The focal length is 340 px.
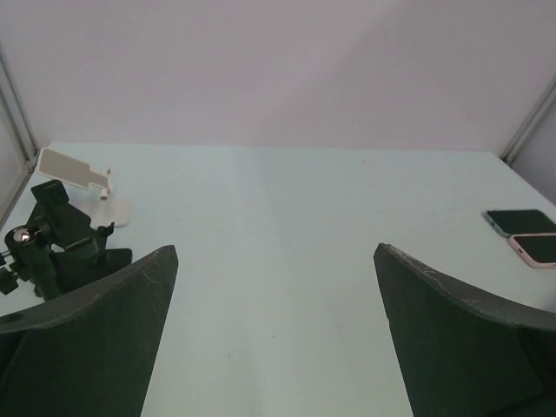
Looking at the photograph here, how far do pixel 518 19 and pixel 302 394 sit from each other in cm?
83.8

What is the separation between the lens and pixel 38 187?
309mm

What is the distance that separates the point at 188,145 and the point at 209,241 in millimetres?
292

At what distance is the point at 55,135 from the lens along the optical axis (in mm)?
678

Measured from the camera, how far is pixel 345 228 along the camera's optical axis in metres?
0.622

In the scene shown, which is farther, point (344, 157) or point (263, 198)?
point (344, 157)

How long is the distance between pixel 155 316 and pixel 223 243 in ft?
1.407

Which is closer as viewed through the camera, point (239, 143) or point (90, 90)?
point (90, 90)

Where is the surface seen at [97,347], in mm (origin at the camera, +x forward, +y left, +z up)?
(90, 49, -36)

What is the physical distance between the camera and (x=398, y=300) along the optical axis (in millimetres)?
125

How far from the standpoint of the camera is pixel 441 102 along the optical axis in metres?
0.802

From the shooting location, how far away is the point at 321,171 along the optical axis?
751 millimetres

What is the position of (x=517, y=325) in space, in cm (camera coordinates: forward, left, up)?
(6.7, -4.7, -2.3)

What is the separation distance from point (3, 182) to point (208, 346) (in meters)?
0.493

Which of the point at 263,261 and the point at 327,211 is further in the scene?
the point at 327,211

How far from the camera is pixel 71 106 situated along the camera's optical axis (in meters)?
0.648

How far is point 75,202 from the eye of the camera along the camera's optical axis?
0.573 meters

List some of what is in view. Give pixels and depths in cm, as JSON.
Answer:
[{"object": "white stand", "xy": [85, 176], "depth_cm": 49.9}, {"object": "dark phone", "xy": [520, 221], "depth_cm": 70.0}]
